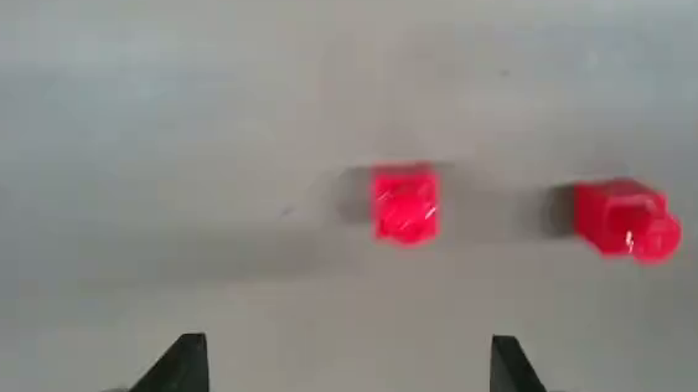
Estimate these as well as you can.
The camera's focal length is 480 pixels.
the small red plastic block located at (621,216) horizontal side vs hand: Right.
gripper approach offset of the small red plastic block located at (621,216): 97 millimeters.
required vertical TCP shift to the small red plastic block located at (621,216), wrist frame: 23 millimeters up.
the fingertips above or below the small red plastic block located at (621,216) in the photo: Below.
